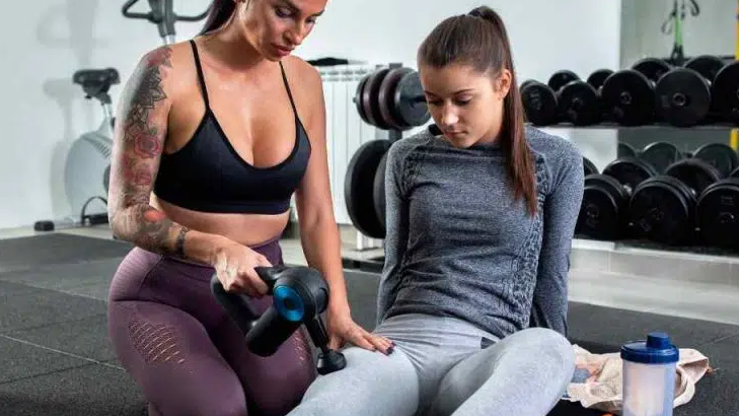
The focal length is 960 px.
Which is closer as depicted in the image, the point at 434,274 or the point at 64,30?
the point at 434,274

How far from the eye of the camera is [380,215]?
364 cm

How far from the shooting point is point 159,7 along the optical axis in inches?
204

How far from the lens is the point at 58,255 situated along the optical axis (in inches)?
179

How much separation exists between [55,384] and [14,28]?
3.48 meters

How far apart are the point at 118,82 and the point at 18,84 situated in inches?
22.0

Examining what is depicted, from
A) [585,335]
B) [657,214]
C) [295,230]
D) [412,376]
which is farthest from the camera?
[295,230]

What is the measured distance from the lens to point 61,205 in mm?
5665

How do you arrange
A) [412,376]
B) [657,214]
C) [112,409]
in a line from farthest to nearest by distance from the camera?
[657,214] > [112,409] > [412,376]

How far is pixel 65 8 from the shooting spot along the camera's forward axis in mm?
5498

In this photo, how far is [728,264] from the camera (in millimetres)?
4047

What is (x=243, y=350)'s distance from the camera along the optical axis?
1.82 meters

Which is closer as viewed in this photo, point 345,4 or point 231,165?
point 231,165

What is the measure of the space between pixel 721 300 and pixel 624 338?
0.98 m

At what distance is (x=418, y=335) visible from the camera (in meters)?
1.73

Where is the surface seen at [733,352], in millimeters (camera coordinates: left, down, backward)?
(-1017, 403, -2724)

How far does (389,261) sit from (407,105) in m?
1.79

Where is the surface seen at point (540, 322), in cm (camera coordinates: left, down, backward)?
(-33, 22, -188)

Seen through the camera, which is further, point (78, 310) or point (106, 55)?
point (106, 55)

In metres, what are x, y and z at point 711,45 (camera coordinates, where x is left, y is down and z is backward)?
(-3.08, -1.47, -8.70)

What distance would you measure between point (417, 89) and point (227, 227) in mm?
1919

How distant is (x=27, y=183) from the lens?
5486 millimetres

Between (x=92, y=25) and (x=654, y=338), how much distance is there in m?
4.58
